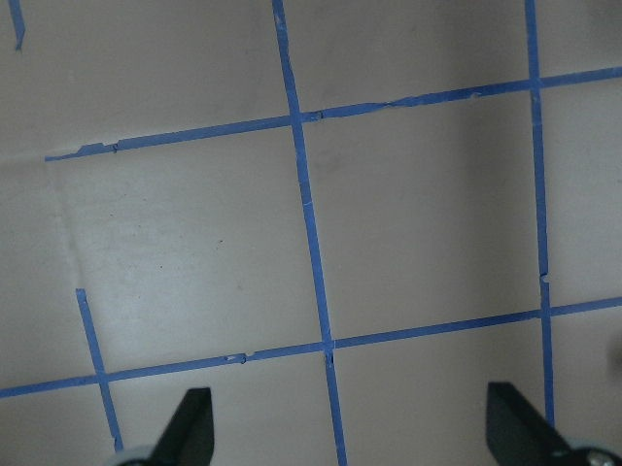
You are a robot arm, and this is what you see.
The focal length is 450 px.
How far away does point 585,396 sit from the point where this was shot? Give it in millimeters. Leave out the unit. 525
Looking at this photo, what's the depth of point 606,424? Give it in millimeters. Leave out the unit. 534
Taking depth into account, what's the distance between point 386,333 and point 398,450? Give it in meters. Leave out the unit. 0.15
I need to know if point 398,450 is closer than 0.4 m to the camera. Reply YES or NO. NO
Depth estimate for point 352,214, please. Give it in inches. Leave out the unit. 18
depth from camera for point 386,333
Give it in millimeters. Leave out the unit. 498
